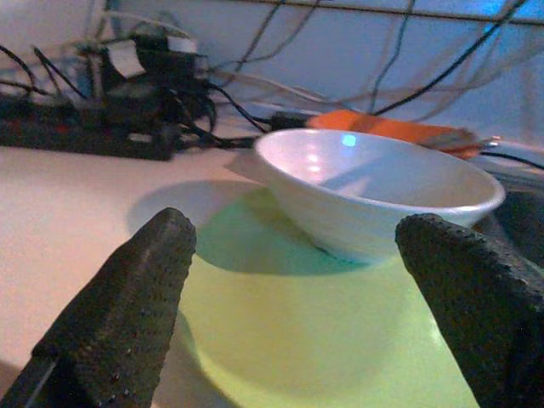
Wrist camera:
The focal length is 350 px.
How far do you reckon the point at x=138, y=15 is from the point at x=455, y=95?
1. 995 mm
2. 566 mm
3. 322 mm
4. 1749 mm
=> 2.
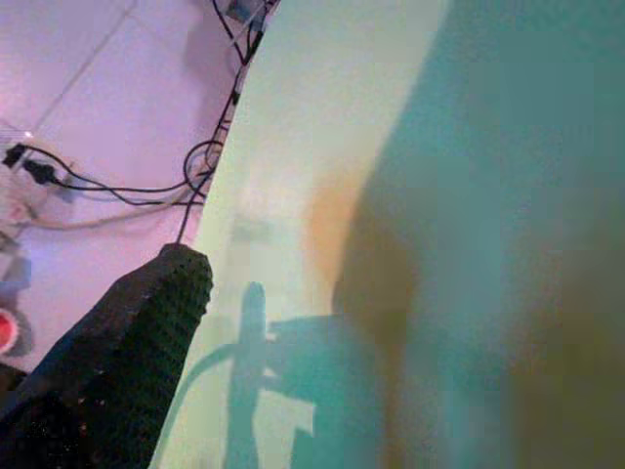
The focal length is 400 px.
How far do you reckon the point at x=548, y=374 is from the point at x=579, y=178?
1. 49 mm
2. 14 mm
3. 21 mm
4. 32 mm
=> 1.
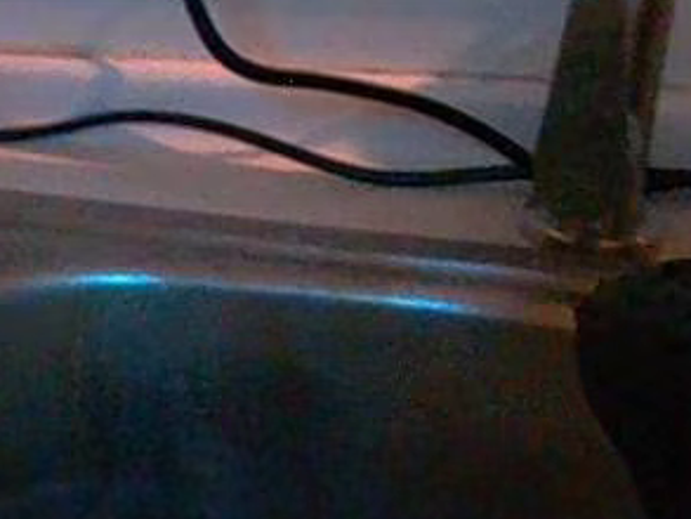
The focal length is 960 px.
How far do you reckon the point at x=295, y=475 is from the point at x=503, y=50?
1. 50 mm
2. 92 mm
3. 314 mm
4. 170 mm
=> 4.
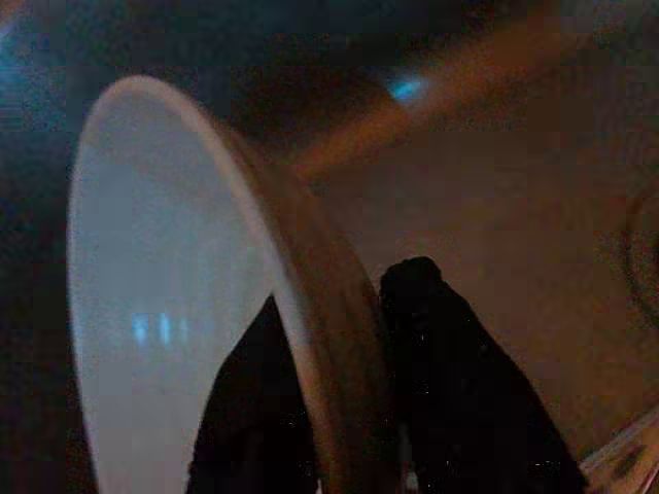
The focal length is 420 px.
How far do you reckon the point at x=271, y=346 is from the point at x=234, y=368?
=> 7 mm
